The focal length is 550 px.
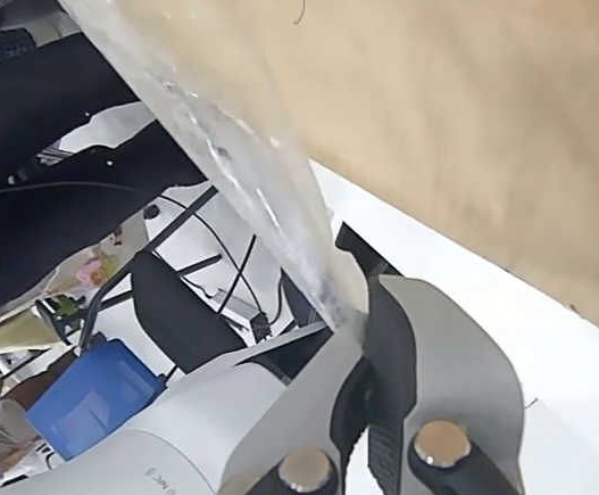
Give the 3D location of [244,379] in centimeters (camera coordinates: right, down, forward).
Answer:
(-6.7, 16.5, 65.8)

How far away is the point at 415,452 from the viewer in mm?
78

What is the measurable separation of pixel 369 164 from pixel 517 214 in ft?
0.202

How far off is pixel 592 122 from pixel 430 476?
8.8 centimetres

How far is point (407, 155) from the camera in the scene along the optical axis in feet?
0.588

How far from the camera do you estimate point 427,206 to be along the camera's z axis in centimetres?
19.3

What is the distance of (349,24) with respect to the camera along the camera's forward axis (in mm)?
155

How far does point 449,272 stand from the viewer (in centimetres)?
45.4

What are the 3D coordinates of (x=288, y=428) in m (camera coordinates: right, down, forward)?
(-0.002, 0.032, 0.094)

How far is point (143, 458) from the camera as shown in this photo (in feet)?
1.833

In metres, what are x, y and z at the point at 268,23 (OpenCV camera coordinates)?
(-0.010, -0.070, 0.184)

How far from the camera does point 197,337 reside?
1291 mm

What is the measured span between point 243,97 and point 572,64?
2.75 inches

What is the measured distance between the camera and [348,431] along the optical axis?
0.101m

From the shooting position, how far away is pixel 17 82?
3.064 feet
